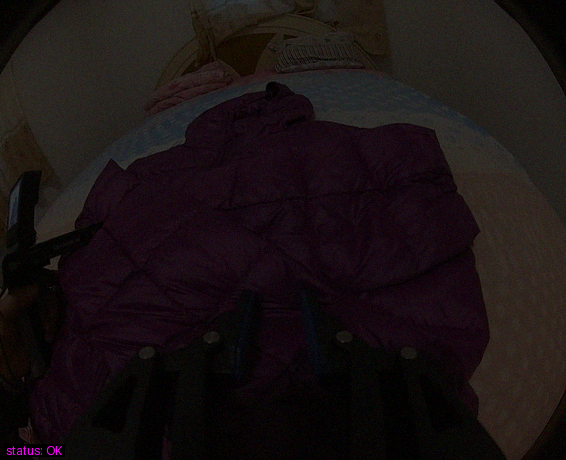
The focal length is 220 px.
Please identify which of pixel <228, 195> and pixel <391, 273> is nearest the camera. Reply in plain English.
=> Pixel <391, 273>, I think.
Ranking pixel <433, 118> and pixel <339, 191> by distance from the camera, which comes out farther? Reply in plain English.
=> Pixel <433, 118> lies farther out.
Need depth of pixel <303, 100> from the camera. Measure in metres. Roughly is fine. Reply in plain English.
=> Somewhere near 0.36m.
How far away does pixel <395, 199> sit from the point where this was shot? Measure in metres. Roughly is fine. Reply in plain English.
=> It's roughly 0.15m from the lens.
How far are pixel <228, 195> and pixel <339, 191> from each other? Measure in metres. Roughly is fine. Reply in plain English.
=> It's about 0.10m.
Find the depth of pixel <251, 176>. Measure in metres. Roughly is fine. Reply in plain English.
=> Its depth is about 0.20m.
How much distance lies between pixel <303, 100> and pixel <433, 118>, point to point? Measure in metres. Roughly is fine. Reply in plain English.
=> ~0.28m
